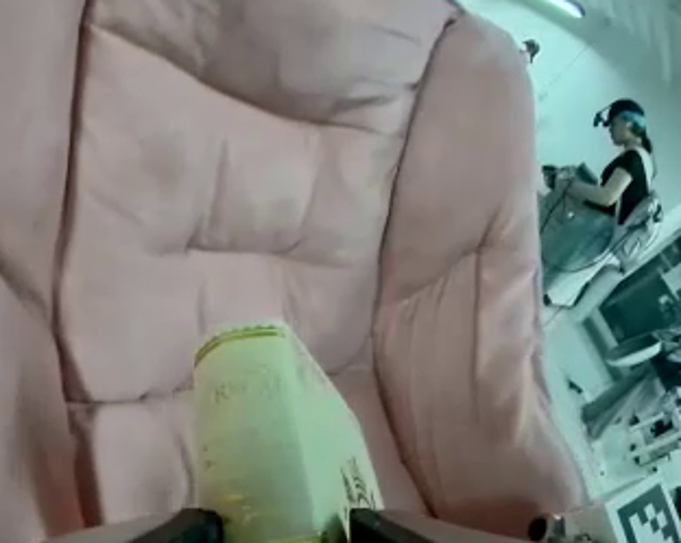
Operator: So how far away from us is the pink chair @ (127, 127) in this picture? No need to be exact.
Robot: 8 inches.
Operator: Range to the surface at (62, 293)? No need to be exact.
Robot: 8 inches.
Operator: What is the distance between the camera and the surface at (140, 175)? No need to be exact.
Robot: 9 inches.
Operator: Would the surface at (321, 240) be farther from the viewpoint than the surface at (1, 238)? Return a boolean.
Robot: True
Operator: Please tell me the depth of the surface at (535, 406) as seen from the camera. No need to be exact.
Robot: 13 inches.
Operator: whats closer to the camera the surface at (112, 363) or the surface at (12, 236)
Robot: The surface at (12, 236).
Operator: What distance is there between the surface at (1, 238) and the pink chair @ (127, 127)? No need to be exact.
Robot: 5 inches.
